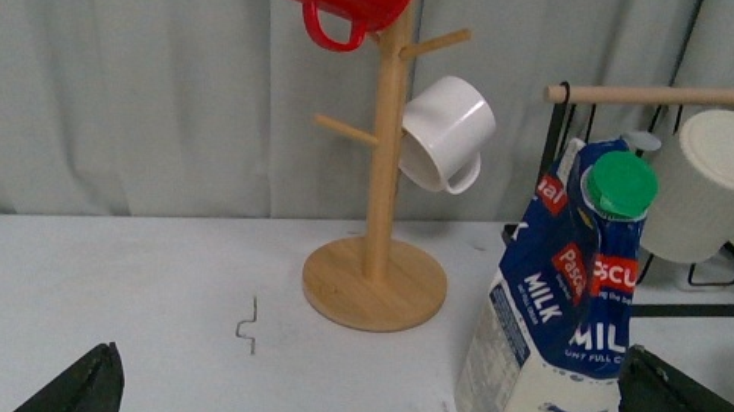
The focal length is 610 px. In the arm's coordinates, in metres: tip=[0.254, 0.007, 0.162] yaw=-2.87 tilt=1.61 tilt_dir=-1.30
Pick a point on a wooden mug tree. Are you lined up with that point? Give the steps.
Wooden mug tree: pixel (373, 282)
Going straight down, the gripper lands: below the picture
Gap right in the picture ≈ 0.060 m
Gap up in the picture ≈ 0.353 m
Picture right, in the arm's axes = (cos(yaw), sin(yaw)) = (cos(-2.87), sin(-2.87)) = (-0.963, -0.268)
Picture up, in the arm's axes = (-sin(yaw), cos(yaw)) = (0.268, -0.963)
Move = gap right × picture right + gap up × picture up = 0.060 × (-0.963, -0.268) + 0.353 × (0.268, -0.963) = (0.037, -0.356) m
Target = tip + move = (0.254, 0.007) + (0.037, -0.356) = (0.291, -0.349) m
Length of the move = √(0.037² + (-0.356)²) = 0.358 m
Lined up (within 0.02 m)? 0.358 ≥ 0.02, so no
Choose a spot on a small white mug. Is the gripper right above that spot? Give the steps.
Small white mug: pixel (447, 122)
Going straight down, the gripper lands: below the picture
Gap right in the picture ≈ 0.103 m
Gap up in the picture ≈ 0.356 m
Picture right, in the arm's axes = (cos(yaw), sin(yaw)) = (cos(-2.87), sin(-2.87)) = (-0.963, -0.268)
Picture up, in the arm's axes = (-sin(yaw), cos(yaw)) = (0.268, -0.963)
Move = gap right × picture right + gap up × picture up = 0.103 × (-0.963, -0.268) + 0.356 × (0.268, -0.963) = (-0.004, -0.370) m
Target = tip + move = (0.254, 0.007) + (-0.004, -0.370) = (0.250, -0.363) m
Length of the move = √((-0.004)² + (-0.370)²) = 0.370 m
Lined up (within 0.02 m)? 0.370 ≥ 0.02, so no
